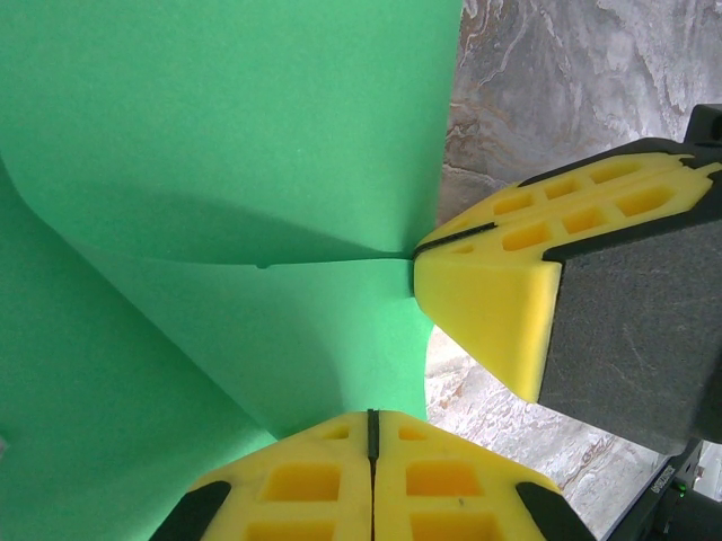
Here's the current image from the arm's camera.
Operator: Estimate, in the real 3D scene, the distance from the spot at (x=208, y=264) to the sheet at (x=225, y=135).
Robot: 2.5 centimetres
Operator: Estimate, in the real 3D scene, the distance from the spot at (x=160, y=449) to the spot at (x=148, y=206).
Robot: 4.7 centimetres
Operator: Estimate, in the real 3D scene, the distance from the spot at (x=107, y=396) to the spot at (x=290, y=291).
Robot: 3.9 centimetres
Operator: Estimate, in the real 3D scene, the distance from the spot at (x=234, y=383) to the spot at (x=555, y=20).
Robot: 14.6 centimetres
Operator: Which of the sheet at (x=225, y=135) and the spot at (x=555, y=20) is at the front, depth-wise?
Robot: The sheet at (x=225, y=135)
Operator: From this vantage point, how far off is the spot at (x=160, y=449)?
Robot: 8.6 centimetres
